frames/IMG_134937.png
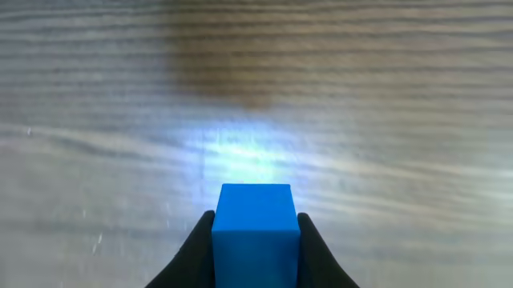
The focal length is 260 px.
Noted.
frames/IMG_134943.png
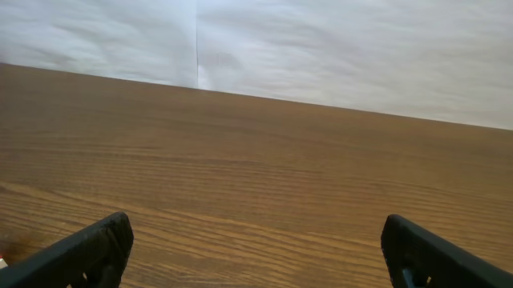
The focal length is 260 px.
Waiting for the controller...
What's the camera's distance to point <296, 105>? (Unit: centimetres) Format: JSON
{"estimate_cm": 61.3}
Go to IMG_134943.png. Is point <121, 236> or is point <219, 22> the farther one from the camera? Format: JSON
{"estimate": "point <219, 22>"}
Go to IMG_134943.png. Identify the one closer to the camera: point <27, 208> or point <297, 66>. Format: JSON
{"estimate": "point <27, 208>"}
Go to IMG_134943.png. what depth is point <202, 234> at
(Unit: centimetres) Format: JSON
{"estimate_cm": 29.5}
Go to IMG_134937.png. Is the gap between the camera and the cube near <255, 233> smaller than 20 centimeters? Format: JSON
{"estimate": true}
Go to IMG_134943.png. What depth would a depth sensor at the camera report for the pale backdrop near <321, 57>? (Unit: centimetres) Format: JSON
{"estimate_cm": 56.2}
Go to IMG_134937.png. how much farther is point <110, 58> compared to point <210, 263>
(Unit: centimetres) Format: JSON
{"estimate_cm": 8.3}
